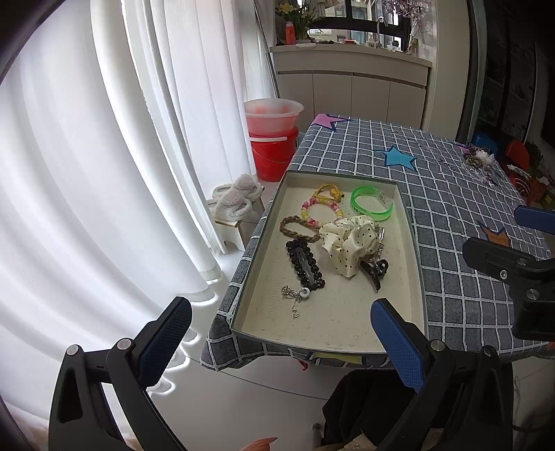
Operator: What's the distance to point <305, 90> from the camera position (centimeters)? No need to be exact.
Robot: It's about 135 centimeters away.
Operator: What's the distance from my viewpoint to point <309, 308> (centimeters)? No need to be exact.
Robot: Roughly 24 centimeters.
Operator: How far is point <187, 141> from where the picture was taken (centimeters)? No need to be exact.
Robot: Around 72 centimeters.
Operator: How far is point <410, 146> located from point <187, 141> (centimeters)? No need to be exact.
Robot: I'd say 78 centimeters.
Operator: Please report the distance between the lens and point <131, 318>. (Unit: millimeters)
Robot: Roughly 457 millimeters.
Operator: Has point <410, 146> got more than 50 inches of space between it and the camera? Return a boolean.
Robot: False
